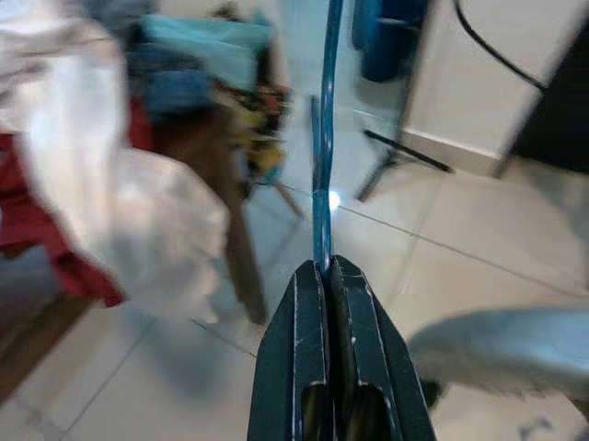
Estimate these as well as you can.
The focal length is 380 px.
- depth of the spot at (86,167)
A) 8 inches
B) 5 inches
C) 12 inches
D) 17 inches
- C
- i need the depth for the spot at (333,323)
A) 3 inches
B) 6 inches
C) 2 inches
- A
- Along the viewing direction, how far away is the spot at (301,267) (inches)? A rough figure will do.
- 4 inches.
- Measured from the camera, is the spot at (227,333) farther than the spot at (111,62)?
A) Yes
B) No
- A
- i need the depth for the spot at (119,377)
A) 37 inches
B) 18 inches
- A
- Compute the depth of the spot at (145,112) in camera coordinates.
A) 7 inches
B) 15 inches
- B
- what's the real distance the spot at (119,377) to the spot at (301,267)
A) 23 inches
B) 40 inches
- B
